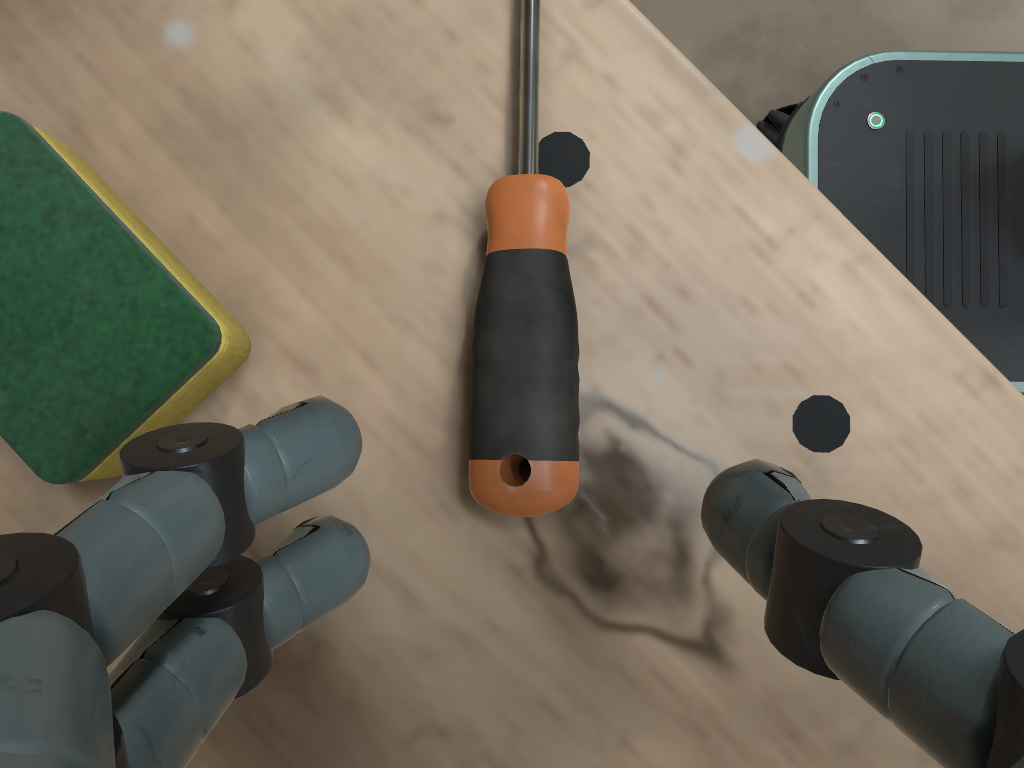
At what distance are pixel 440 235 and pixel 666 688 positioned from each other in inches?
6.38

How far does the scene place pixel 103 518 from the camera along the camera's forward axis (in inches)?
3.21

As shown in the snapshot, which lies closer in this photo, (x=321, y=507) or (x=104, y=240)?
(x=104, y=240)

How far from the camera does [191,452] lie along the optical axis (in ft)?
0.323

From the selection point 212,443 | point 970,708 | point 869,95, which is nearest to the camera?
point 970,708

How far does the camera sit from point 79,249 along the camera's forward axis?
20.4cm

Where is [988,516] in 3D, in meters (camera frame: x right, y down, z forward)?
(0.152, 0.042, 0.231)

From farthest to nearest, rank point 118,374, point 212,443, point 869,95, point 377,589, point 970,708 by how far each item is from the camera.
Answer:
point 869,95
point 377,589
point 118,374
point 212,443
point 970,708

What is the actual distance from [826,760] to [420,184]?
0.737 ft

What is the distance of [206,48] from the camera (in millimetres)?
240

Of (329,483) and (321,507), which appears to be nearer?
(329,483)

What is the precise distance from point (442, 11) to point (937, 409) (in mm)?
207

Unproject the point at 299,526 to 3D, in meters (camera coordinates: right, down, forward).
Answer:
(-0.038, 0.025, 0.128)

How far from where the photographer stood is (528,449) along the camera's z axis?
0.660 feet

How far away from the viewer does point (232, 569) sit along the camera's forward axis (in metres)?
0.113

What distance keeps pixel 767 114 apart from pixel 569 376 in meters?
1.003

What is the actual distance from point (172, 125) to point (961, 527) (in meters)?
0.287

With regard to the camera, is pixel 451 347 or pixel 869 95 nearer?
pixel 451 347

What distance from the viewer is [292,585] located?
0.377 ft

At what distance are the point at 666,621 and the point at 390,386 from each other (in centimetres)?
11.6

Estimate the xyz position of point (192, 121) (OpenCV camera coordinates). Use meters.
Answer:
(-0.105, -0.087, 0.239)

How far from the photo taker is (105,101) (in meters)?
0.239

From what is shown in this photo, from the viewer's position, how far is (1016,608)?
0.230m
